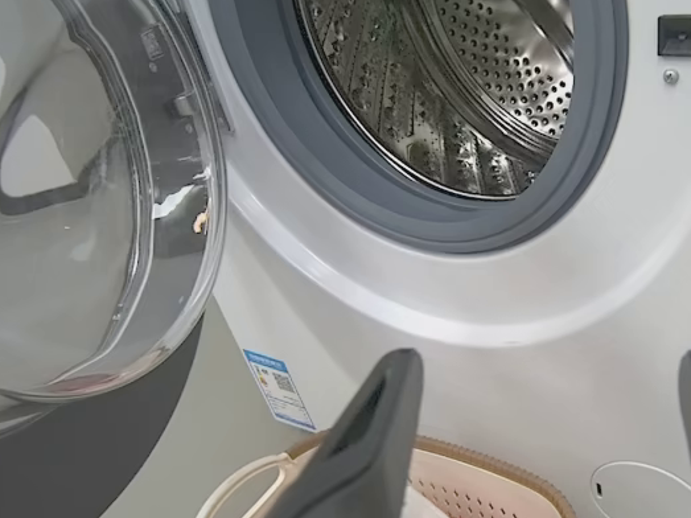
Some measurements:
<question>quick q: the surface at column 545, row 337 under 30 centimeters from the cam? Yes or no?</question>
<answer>No</answer>
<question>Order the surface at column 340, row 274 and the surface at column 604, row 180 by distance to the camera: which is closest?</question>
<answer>The surface at column 604, row 180, I think.</answer>
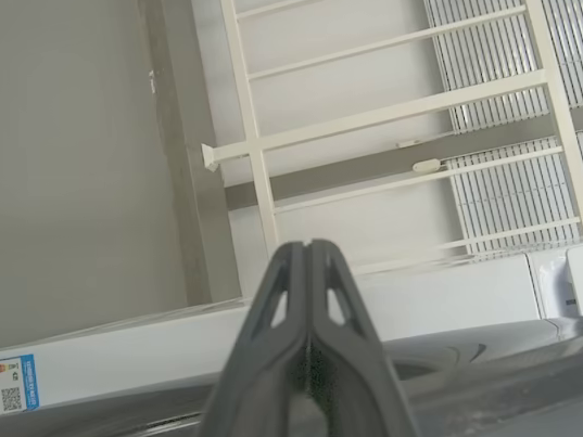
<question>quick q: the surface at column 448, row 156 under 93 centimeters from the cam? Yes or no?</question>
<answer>No</answer>
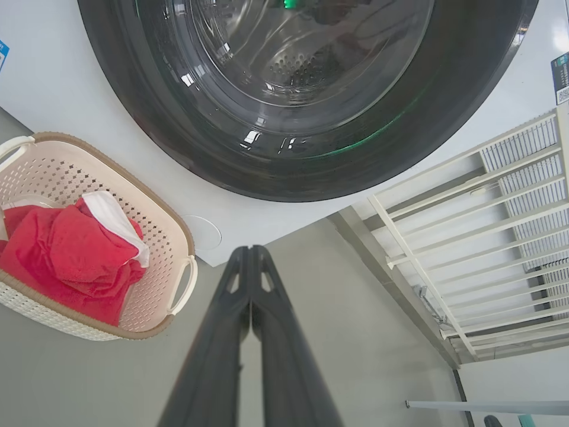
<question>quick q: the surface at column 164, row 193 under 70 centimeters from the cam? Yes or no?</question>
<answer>Yes</answer>
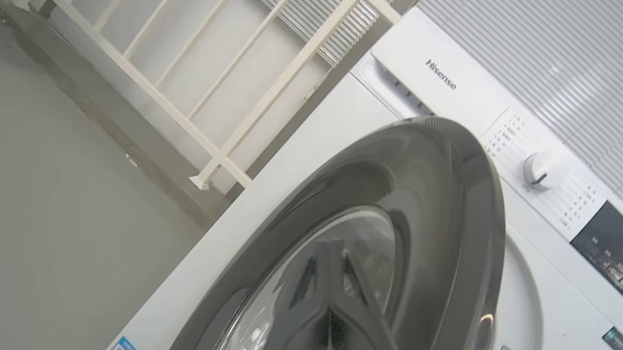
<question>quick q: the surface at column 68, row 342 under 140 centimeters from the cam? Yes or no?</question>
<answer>Yes</answer>
